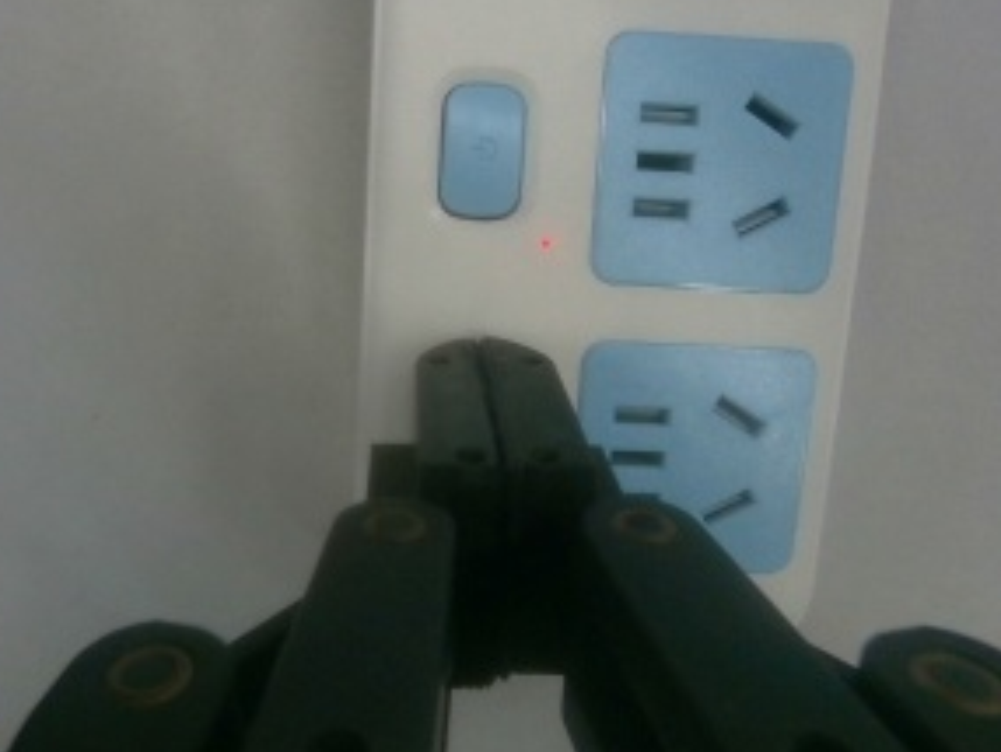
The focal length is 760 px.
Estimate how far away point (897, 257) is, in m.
0.138
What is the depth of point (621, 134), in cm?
10.4
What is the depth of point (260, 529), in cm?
14.0
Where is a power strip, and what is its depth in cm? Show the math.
Pixel: (628, 75)
Edge pixels: (369, 217), (855, 276)
Span in pixels = √((855 - 369)² + (276 - 217)²) = 490 px
True span ≈ 6.9 cm
Distance from the camera = focal length × true span / span in pixels = 760 × 6.9 / 490 = 10.7 cm
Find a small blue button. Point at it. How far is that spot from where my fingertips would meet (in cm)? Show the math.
Where the fingertips would meet: at (468, 393), depth ≈ 11.2 cm
Small blue button: at (484, 120), depth ≈ 10.3 cm
Ahead = object depth - fingertip depth = 10.3 - 11.2 = -0.9 cm
Right of the fingertips ≈ 0.2 cm
Down from the fingertips ≈ -3.8 cm
Distance = √(ahead² + right² + down²) = √((-0.9)² + 0.2² + (-3.8)²) = 3.9 cm
